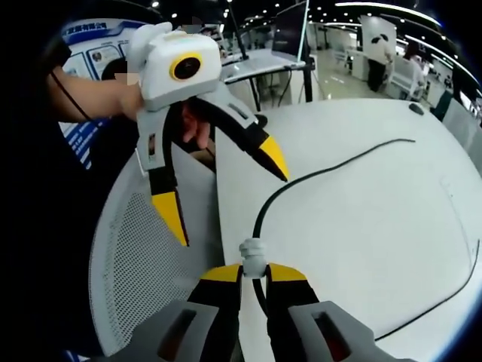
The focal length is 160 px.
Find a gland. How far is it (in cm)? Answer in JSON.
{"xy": [252, 252], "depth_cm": 11.5}
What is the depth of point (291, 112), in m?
0.455
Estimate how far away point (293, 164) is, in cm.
32.4
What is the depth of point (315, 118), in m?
0.413
